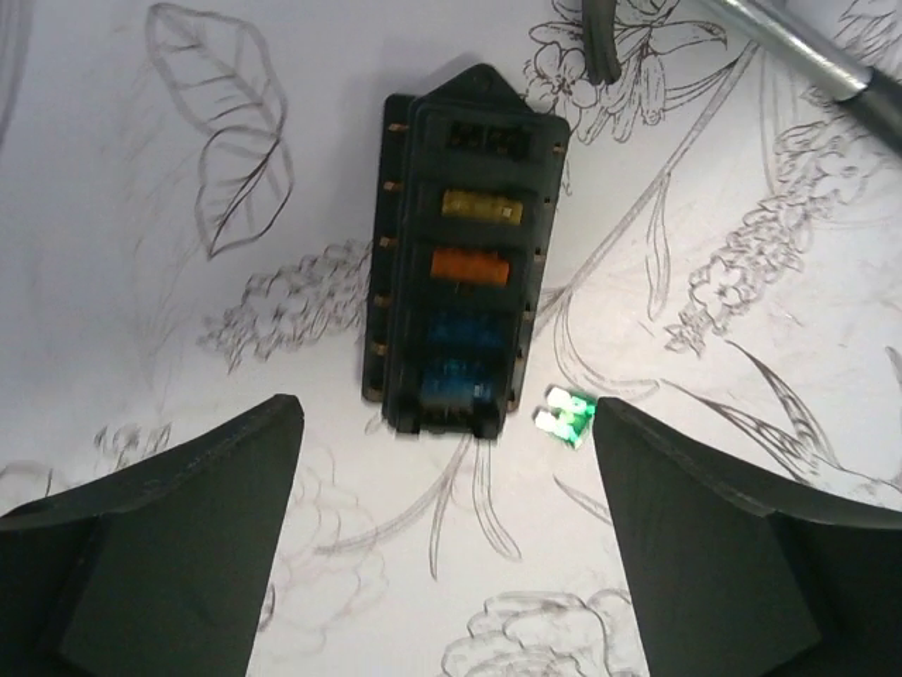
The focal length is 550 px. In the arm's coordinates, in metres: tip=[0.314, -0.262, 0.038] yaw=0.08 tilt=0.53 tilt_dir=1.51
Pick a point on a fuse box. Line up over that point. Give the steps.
Fuse box: pixel (471, 162)
Where the gripper would land: (427, 398)
Gap right in the picture ~ 0.012 m
Gap up in the picture ~ 0.062 m
Picture right, in the arm's axes = (cos(yaw), sin(yaw)) = (cos(0.08), sin(0.08)) = (0.997, 0.080)
Picture up, in the arm's axes = (-sin(yaw), cos(yaw)) = (-0.080, 0.997)
Move = gap right * picture right + gap up * picture up = 0.012 * (0.997, 0.080) + 0.062 * (-0.080, 0.997) = (0.007, 0.063) m
Target = tip + move = (0.314, -0.262) + (0.007, 0.063) = (0.321, -0.199) m
Distance to move = sqrt(0.007**2 + 0.063**2) = 0.063 m
Lined up before the move (within 0.02 m)? 0.063 >= 0.02, so no
